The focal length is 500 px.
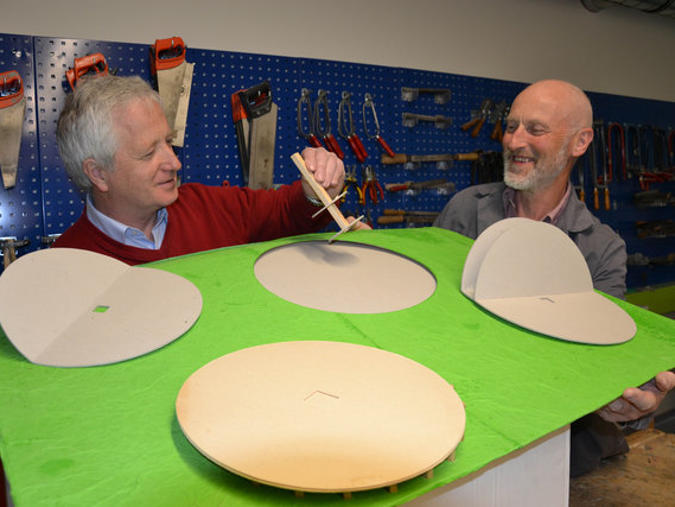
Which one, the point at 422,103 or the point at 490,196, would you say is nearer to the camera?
the point at 490,196

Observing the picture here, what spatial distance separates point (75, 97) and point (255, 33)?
4.82 ft

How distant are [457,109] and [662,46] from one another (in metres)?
2.85

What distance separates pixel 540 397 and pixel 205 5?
247 cm

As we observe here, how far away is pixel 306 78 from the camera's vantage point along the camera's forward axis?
2750 mm

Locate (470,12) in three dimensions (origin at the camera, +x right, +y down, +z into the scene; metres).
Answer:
(0.93, -1.69, 3.51)

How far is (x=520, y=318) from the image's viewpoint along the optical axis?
1.03 m

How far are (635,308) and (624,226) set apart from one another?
362cm

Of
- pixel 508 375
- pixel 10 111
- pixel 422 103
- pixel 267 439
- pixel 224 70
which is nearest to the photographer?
pixel 267 439

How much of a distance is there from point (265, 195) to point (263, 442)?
47.7 inches

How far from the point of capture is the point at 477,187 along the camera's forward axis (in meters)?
2.36

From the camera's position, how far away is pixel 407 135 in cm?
314

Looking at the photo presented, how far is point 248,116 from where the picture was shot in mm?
2525

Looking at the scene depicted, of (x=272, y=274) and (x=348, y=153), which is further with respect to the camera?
(x=348, y=153)

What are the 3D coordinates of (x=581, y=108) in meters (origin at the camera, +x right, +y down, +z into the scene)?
(1.02, -0.61, 2.11)

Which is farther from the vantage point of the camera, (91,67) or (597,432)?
(91,67)

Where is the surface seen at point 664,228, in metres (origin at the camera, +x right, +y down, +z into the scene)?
(2.87, -0.22, 4.43)

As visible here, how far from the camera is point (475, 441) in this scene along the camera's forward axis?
0.69 metres

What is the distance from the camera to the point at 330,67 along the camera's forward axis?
282 cm

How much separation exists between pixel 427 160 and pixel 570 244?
206 cm

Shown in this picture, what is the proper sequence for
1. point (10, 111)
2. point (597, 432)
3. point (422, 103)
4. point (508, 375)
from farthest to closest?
point (422, 103), point (10, 111), point (597, 432), point (508, 375)

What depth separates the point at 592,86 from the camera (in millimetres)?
4273

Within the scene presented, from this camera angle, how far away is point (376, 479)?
554mm
